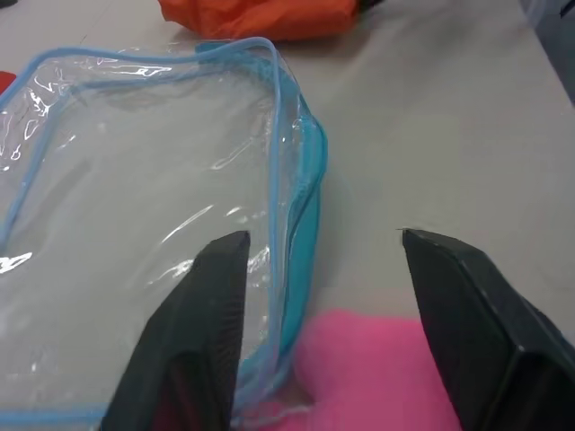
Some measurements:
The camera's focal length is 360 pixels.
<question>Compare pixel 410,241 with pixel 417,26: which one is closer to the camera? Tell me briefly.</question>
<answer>Pixel 410,241, it seems.</answer>
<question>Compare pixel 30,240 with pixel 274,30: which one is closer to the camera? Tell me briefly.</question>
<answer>Pixel 30,240, it seems.</answer>
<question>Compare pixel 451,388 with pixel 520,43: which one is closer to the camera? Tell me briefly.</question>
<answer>Pixel 451,388, it seems.</answer>
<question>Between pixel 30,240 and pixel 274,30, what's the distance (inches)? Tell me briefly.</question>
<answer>The distance is about 8.9 inches.</answer>
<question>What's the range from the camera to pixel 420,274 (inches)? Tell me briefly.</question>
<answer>About 3.6 inches.</answer>
